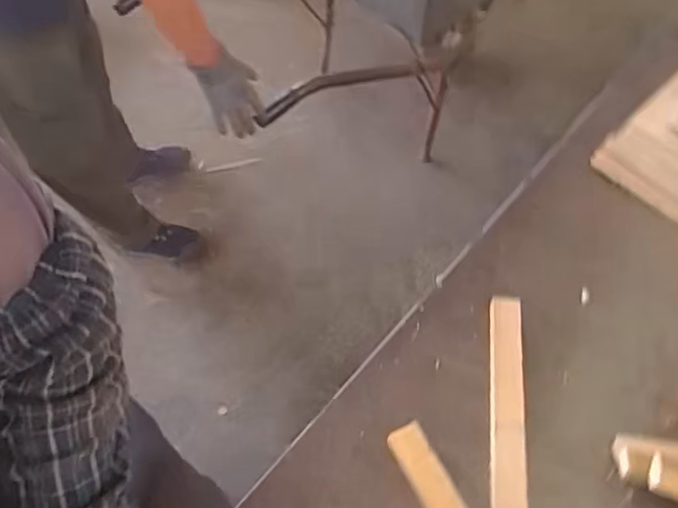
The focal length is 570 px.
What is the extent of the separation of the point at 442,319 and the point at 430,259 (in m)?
0.983

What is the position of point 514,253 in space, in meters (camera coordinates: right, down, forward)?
(0.236, 0.005, 0.781)

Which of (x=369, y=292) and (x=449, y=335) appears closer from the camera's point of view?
(x=449, y=335)

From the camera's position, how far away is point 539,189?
2.813ft

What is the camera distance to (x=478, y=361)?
68.4 centimetres

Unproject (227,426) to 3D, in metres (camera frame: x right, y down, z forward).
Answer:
(-0.281, 0.441, 1.394)

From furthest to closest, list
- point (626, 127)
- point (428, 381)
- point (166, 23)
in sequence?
point (166, 23)
point (626, 127)
point (428, 381)

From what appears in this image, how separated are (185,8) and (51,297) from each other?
0.869m

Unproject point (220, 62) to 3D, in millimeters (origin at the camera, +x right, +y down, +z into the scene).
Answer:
(-221, -345, 1158)

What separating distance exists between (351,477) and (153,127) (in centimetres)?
151.6

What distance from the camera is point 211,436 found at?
1375mm

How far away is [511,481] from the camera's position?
0.587 metres

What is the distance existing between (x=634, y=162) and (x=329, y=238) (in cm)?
103.1

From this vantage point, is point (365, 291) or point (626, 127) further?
point (365, 291)

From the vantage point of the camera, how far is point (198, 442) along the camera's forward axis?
4.477 ft

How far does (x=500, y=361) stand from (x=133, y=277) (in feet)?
3.905

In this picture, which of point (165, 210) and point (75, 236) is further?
point (165, 210)

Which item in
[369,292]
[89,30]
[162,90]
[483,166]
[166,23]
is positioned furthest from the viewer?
[483,166]

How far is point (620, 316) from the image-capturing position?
0.738 meters

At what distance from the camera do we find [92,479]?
0.387 m

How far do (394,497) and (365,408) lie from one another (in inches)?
4.42

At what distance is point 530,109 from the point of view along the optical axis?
2088 millimetres

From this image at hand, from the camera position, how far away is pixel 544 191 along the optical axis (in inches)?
33.56
